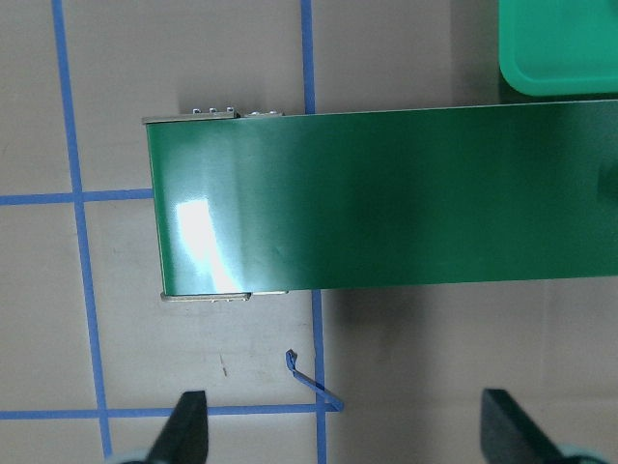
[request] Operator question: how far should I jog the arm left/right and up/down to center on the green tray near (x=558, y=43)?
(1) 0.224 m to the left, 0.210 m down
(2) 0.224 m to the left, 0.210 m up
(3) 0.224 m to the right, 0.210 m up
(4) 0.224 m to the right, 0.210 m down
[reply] (3) 0.224 m to the right, 0.210 m up
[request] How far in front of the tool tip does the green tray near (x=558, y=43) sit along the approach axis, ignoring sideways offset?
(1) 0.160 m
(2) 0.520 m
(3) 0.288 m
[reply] (3) 0.288 m
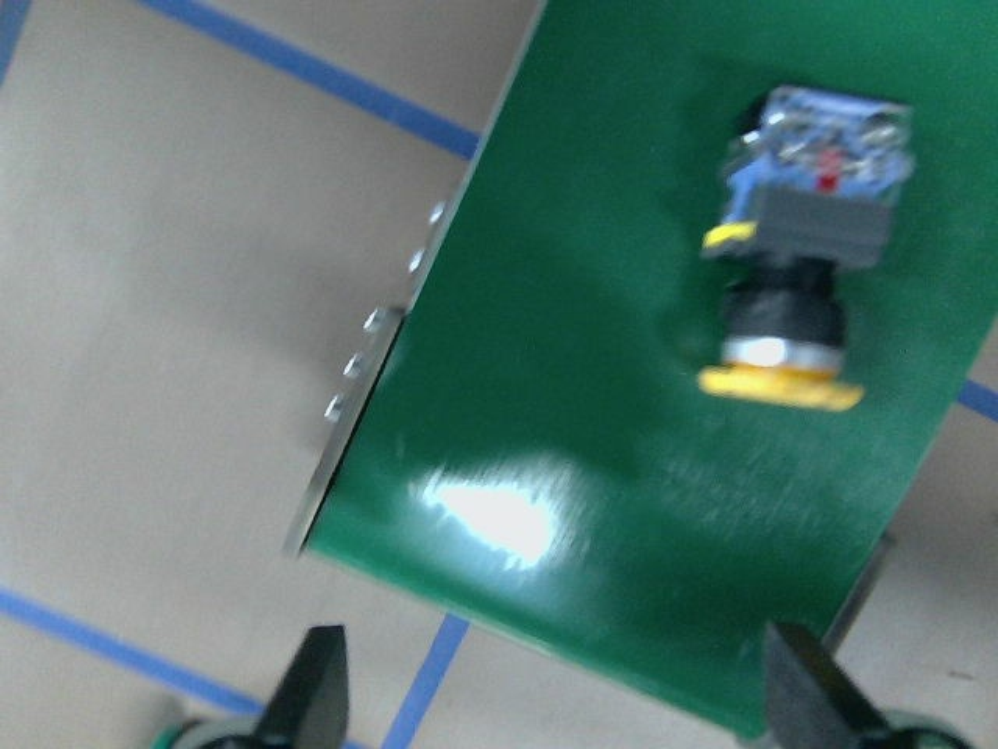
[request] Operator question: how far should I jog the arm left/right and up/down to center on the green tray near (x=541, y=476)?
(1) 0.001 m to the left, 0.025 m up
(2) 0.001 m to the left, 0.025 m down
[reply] (1) 0.001 m to the left, 0.025 m up
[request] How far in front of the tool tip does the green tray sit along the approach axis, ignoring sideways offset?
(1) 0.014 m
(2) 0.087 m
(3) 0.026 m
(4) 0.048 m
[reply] (4) 0.048 m
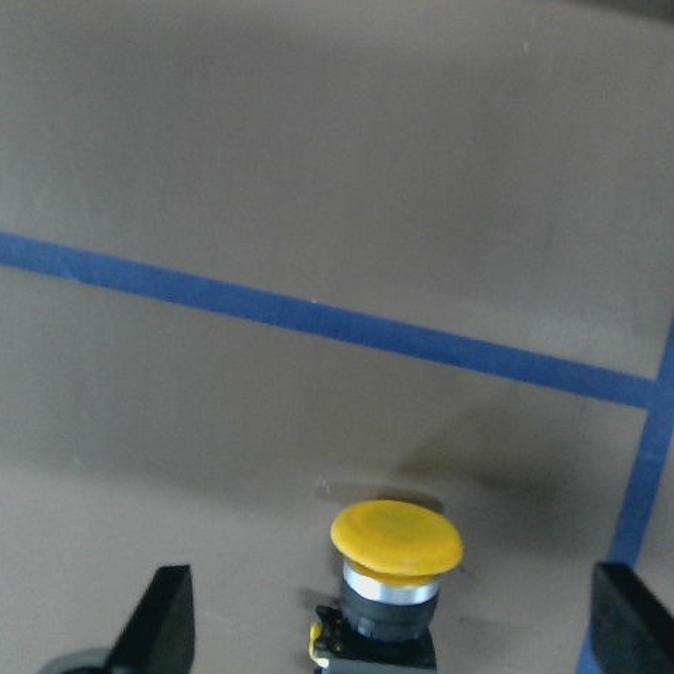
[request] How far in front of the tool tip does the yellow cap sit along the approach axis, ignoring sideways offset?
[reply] 0.022 m.
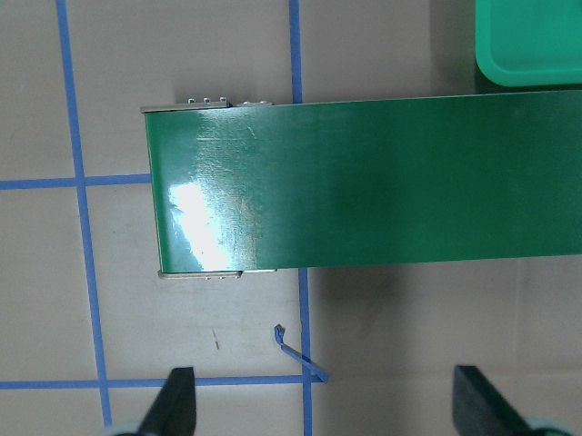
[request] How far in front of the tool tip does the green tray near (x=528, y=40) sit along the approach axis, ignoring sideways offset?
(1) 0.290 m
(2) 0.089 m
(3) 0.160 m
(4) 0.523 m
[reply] (1) 0.290 m
